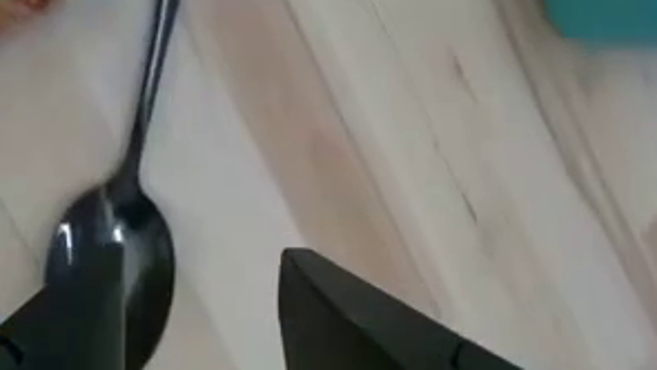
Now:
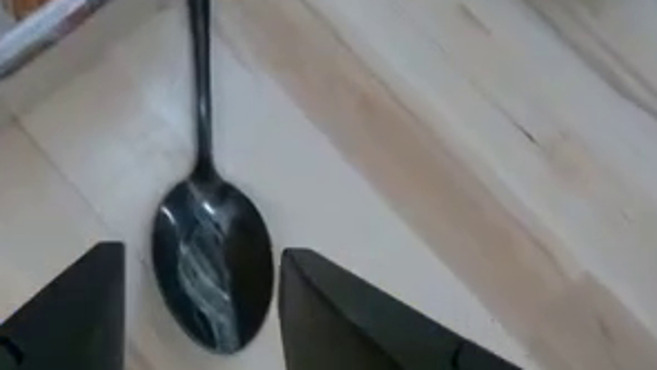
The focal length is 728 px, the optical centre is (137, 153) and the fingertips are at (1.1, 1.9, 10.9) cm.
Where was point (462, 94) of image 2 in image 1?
[420, 150]
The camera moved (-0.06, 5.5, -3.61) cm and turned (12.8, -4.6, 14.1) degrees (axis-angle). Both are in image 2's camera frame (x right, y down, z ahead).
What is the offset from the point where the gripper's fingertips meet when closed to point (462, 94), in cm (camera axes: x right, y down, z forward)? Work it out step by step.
In image 1: (420, 150)
Lens distortion: small
Corrected for the turn = (420, 150) rotated by (-12.8, 4.6, -14.1) degrees = (504, 236)
Parallax in y = 236 - 94 = 142 px
Pixels from centre = 236 - 153 = 83 px
Depth = (focal length · move down - pixels from centre · move ahead) / parallax = (728 · 5.5 - 83 · (-3.61)) / 142 = (4004 - (-299.63)) / 142 = 4303.63 / 142 = 30.3 cm
Right of the camera = (x - centre x) · depth / focal length = (462 - 137) · 30.3 / 728 = 13.5 cm
Down from the camera = (y - centre y) · depth / focal length = (94 - 153) · 30.3 / 728 = -2.5 cm
Offset = (right, down, depth) - fingertips = (13.5, -2.5, 30.3) - (1.1, 1.9, 10.9) = (12.4, -4.4, 19.4) cm
Between the fingers? no
